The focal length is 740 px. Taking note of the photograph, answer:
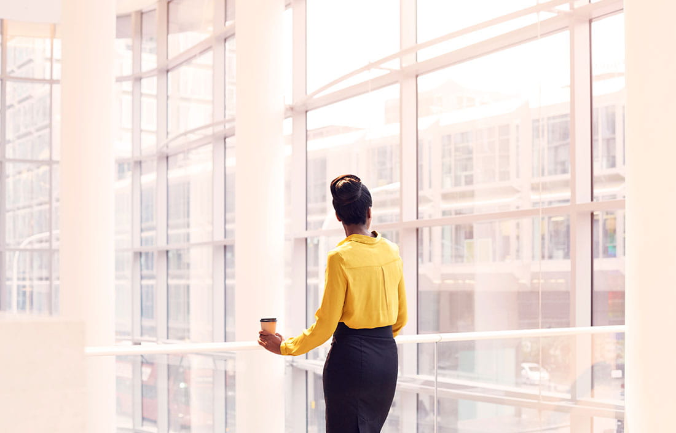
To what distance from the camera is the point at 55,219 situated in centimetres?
1308

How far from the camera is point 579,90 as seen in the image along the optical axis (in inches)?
209

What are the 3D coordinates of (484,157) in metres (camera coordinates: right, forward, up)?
(1.24, 6.25, 0.50)

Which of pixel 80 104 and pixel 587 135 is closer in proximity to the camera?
pixel 587 135

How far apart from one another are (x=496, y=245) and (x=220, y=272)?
555 centimetres

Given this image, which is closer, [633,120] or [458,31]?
[633,120]

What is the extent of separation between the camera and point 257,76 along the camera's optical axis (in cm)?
698

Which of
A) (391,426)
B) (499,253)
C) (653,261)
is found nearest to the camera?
(653,261)

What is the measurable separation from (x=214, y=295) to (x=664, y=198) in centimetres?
920

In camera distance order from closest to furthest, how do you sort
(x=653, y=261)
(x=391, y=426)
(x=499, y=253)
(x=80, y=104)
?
(x=653, y=261) → (x=391, y=426) → (x=499, y=253) → (x=80, y=104)

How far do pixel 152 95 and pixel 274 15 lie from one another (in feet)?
22.0

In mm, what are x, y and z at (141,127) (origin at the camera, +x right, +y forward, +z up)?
(-3529, 13281, 1591)

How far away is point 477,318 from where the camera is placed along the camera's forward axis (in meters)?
6.36

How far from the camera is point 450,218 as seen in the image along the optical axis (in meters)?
6.41

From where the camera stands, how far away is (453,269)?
6617 millimetres

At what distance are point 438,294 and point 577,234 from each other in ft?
6.00

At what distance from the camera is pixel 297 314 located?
8977 mm

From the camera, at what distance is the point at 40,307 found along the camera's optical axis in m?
12.9

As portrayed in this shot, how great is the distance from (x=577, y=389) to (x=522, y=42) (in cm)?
303

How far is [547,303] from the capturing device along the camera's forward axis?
221 inches

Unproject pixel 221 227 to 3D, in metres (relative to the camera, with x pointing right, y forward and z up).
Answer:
(-1.70, 10.83, -0.16)

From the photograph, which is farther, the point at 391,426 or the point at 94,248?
the point at 94,248

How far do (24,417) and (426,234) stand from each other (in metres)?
6.10
